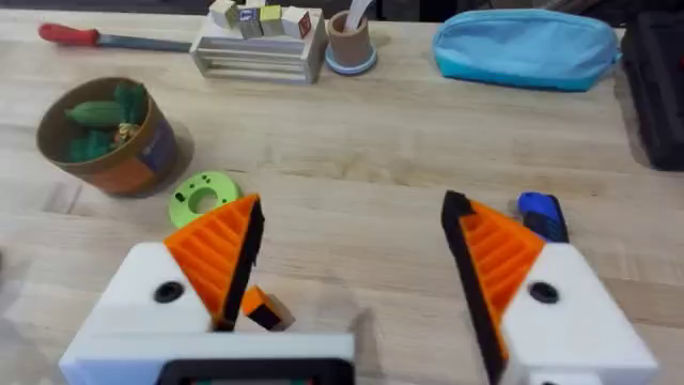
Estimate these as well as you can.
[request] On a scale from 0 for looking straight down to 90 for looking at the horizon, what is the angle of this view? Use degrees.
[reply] ~29 deg
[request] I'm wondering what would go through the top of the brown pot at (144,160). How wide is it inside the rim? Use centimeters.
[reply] ~13 centimeters
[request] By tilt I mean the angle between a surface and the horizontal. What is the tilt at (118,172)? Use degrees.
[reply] ~85 deg
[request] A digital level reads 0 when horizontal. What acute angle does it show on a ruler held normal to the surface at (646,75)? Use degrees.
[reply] ~4 deg
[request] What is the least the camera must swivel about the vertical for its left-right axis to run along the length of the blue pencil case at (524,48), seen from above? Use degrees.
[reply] ~12 deg
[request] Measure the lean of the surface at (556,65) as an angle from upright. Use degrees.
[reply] ~28 deg
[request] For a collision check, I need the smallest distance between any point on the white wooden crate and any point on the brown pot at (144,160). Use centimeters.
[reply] ~11 centimeters
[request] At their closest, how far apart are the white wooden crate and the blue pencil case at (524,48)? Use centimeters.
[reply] ~16 centimeters
